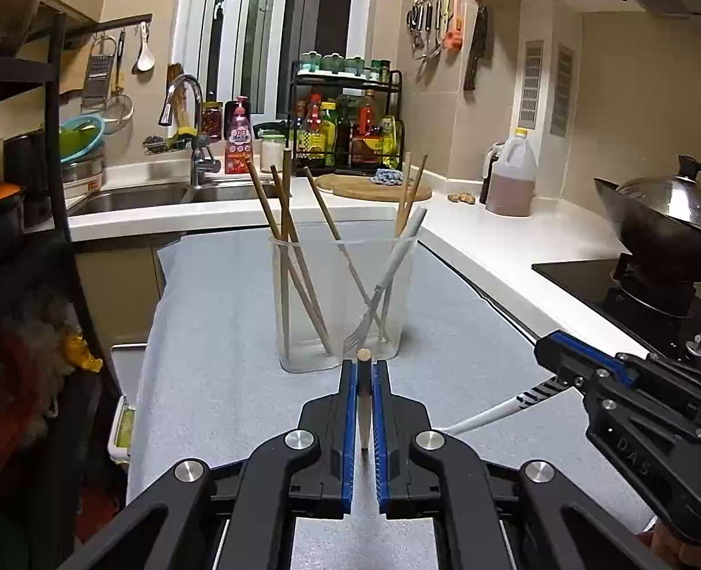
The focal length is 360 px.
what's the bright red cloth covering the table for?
the covering on the table is actually grey-blue, not red, and it looks like it's just there to protect the surface.
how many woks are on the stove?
there's one wok on the stove.
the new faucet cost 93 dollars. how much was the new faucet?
the new faucet was 93 dollars.
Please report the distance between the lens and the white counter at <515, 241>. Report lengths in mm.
roughly 699 mm
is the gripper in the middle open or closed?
it's nearly closed, pinching a thin stick between its fingers.
